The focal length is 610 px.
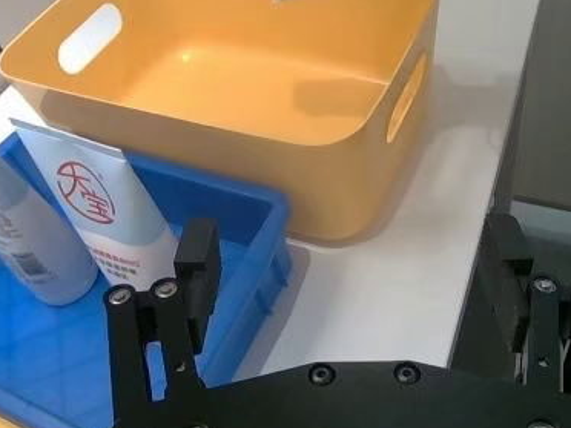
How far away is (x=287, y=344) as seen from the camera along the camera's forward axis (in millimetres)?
398

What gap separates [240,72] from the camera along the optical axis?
590mm

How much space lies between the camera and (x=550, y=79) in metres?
0.988

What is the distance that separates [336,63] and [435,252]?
22.3cm

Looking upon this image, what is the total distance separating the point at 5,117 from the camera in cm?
59.0

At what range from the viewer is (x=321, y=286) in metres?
0.421

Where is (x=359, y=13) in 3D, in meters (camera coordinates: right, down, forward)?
(0.063, -0.171, 0.500)

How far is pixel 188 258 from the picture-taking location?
0.166 meters

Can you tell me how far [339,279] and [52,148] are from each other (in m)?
0.209

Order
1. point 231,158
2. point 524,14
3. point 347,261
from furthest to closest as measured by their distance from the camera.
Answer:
point 524,14
point 347,261
point 231,158

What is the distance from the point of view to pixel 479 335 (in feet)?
3.842

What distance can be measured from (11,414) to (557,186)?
114.8 cm

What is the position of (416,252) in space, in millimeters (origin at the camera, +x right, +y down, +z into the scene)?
(93, 27, 426)

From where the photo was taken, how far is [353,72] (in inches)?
21.76

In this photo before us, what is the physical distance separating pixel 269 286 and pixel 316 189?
7.0 centimetres

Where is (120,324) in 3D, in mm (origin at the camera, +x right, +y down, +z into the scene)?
(-40, 26, 151)

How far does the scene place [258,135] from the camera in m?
0.353

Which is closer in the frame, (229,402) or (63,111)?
(229,402)

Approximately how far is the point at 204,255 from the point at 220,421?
0.057 meters

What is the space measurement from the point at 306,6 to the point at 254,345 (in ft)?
0.976

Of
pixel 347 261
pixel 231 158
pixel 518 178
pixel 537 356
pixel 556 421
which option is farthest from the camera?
pixel 518 178

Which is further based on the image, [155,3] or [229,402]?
[155,3]

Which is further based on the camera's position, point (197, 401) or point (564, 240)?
point (564, 240)
